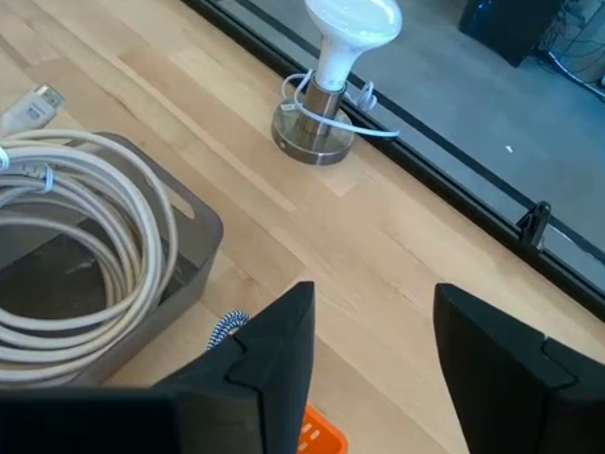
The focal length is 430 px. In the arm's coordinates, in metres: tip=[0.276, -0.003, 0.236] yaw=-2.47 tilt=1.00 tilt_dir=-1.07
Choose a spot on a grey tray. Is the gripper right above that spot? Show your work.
Grey tray: pixel (33, 271)
Where the gripper would land: (263, 453)
Error right in the image ≈ -0.195 m
Error up in the image ≈ 0.119 m
Image right, in the arm's axes = (cos(yaw), sin(yaw)) = (cos(-2.47), sin(-2.47)) = (-0.783, -0.622)
Image up, in the arm's axes = (-sin(yaw), cos(yaw)) = (0.622, -0.783)
Move = error right × image right + error up × image up = -0.195 × (-0.783, -0.622) + 0.119 × (0.622, -0.783) = (0.227, 0.028) m
New position = tip + move = (0.276, -0.003) + (0.227, 0.028) = (0.503, 0.025) m
Distance to move = √(0.227² + 0.028²) = 0.229 m
Lined up (within 0.02 m)? 0.229 ≥ 0.02, so no
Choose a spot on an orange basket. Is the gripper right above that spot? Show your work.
Orange basket: pixel (323, 446)
Where the gripper would land: (263, 453)
Error right in the image ≈ 0.033 m
Error up in the image ≈ -0.002 m
Image right, in the arm's axes = (cos(yaw), sin(yaw)) = (cos(-2.47), sin(-2.47)) = (-0.783, -0.622)
Image up, in the arm's axes = (-sin(yaw), cos(yaw)) = (0.622, -0.783)
Move = error right × image right + error up × image up = 0.033 × (-0.783, -0.622) + (-0.002) × (0.622, -0.783) = (-0.027, -0.019) m
New position = tip + move = (0.276, -0.003) + (-0.027, -0.019) = (0.249, -0.022) m
Distance to move = √((-0.027)² + (-0.019)²) = 0.033 m
Lined up (within 0.02 m)? 0.033 ≥ 0.02, so no
